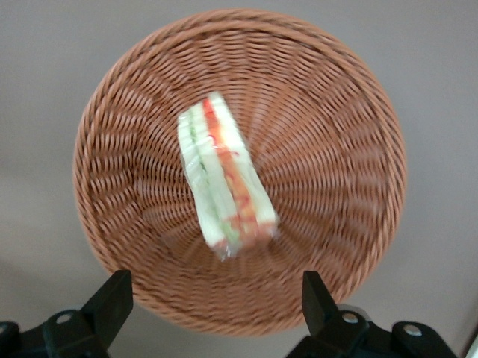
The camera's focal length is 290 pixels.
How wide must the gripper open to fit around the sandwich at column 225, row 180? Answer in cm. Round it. Just about 5cm.
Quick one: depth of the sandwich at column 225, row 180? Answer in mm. 198mm, roughly.
